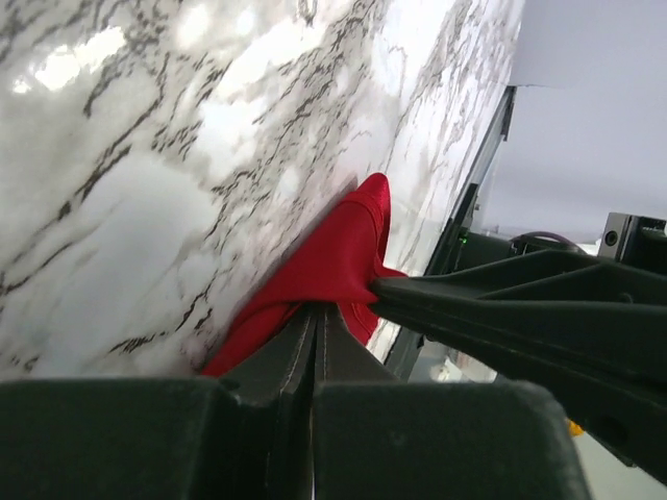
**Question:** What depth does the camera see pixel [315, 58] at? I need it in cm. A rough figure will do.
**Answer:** It's about 12 cm away.

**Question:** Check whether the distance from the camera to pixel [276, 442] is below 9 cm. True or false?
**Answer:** true

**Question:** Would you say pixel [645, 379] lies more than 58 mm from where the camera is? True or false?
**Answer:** true

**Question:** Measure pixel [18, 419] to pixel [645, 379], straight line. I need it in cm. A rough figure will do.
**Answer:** Straight line: 13 cm.

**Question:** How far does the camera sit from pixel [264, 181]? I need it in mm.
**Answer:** Its depth is about 111 mm.

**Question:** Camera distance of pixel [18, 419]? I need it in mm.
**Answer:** Looks like 31 mm.

